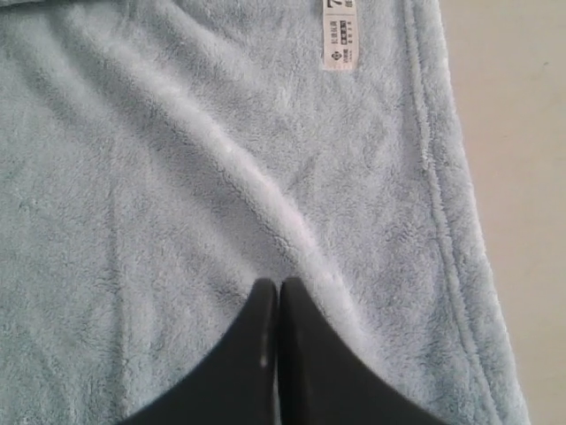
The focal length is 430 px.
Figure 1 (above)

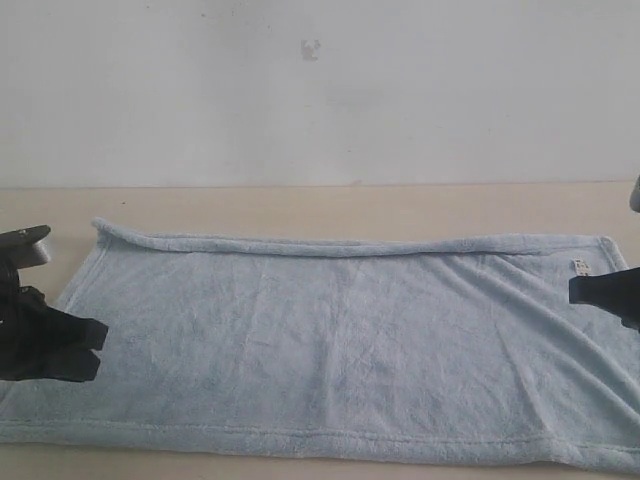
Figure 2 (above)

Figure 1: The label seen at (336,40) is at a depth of 264 mm.
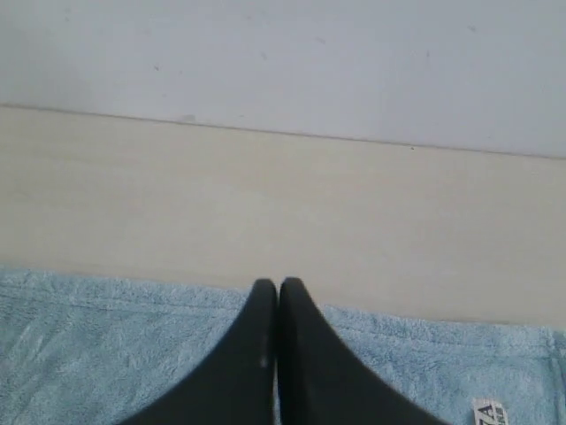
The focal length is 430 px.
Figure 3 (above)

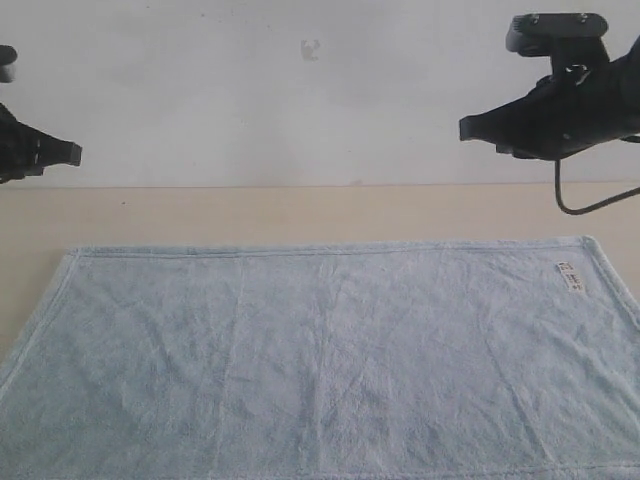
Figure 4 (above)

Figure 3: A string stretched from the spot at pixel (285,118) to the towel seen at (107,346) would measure 236 mm.
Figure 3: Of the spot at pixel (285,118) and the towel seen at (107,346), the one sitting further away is the spot at pixel (285,118).
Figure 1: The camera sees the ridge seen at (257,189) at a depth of 238 mm.
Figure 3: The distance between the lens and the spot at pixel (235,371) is 73 mm.
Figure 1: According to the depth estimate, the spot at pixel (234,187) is 238 mm from the camera.
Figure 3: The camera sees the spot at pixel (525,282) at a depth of 318 mm.
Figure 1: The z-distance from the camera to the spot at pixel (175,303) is 222 mm.
